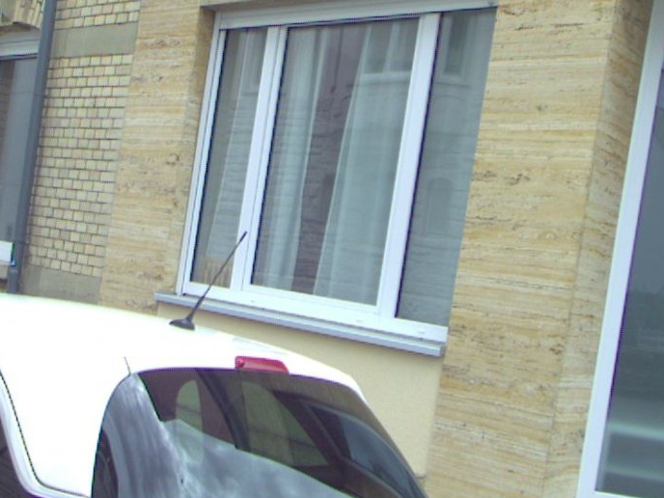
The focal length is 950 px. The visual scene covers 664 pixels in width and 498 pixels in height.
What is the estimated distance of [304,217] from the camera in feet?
21.4

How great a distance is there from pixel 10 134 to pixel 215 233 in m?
2.97

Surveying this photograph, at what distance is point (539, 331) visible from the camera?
16.3 ft

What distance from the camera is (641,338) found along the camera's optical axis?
5.27m

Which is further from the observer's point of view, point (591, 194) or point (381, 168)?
point (381, 168)

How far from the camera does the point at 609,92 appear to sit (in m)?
4.91

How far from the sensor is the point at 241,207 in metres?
6.74

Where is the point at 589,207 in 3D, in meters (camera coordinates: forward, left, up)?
(4.91, -1.23, 0.19)

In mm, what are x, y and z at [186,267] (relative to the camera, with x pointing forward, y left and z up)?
(6737, 1040, -130)

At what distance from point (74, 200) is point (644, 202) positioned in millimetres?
4147

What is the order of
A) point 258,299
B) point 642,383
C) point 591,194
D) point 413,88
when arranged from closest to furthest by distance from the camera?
point 591,194, point 642,383, point 413,88, point 258,299

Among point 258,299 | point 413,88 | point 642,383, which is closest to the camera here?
point 642,383

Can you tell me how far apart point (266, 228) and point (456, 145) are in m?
1.39

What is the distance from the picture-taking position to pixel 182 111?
6671 mm

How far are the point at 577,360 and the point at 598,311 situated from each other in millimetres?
293

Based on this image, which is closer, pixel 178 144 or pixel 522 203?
pixel 522 203

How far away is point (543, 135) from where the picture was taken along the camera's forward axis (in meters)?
5.09

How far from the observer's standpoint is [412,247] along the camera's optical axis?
5.73 metres

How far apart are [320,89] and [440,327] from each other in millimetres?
1800

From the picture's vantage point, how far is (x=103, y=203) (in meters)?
7.09

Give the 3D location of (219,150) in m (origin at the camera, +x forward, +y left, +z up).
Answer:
(6.88, 0.82, 0.69)

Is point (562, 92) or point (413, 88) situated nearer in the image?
point (562, 92)

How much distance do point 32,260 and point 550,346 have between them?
14.4 ft
